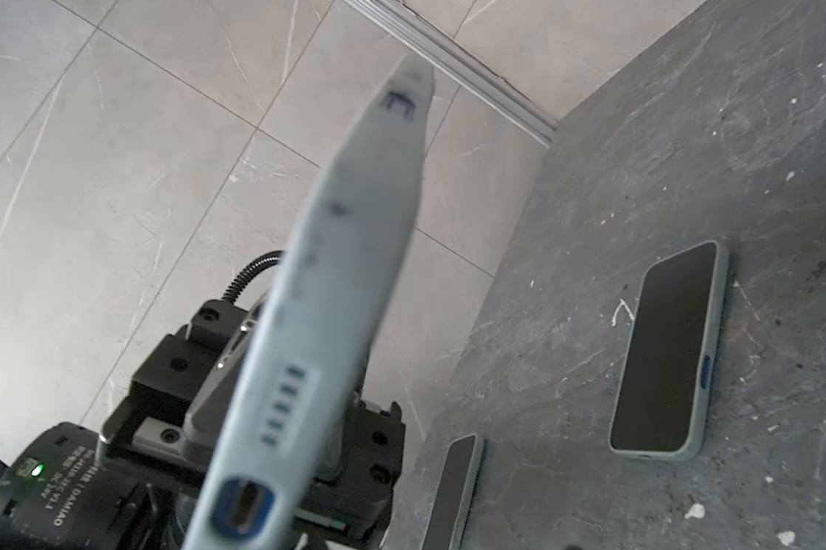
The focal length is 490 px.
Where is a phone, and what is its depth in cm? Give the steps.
Pixel: (665, 383)
Endpoints: (653, 457), (683, 250)
Apparent size = √((683 − 653)² + (457 − 250)²) = 209 px
True size ≈ 14.9 cm
Depth = focal length × true size ÷ apparent size = 490 × 14.9 ÷ 209 = 34.9 cm
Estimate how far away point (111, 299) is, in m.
0.689
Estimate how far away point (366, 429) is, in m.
0.197
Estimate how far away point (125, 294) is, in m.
0.694
